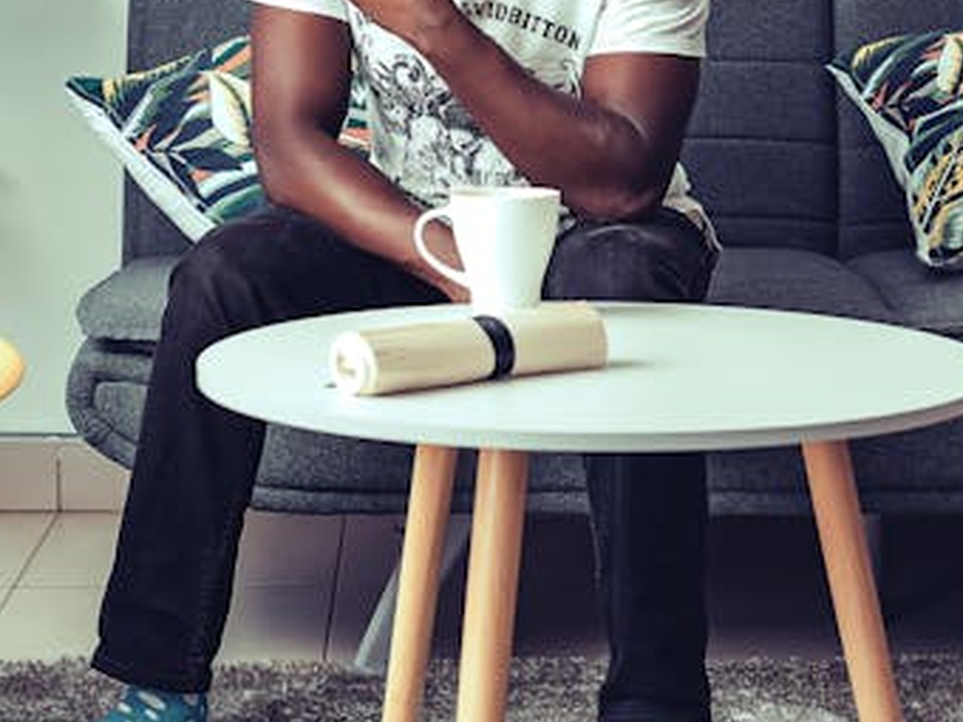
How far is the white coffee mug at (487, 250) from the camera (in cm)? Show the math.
Edge pixels: (412, 233), (560, 233)
Real size: about 10.4 cm
Apparent size = 560 - 412 = 148 px
Focal length: about 2060 px
Depth = focal length * real size / apparent size = 2060 * 10.4 / 148 = 144.8 cm
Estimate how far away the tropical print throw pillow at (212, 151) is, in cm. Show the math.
Edge pixels: (145, 197), (363, 85)
Real size: about 28.1 cm
Apparent size = sqrt((363 - 145)^2 + (197 - 85)^2) = 245 px
Depth = focal length * real size / apparent size = 2060 * 28.1 / 245 = 236.3 cm
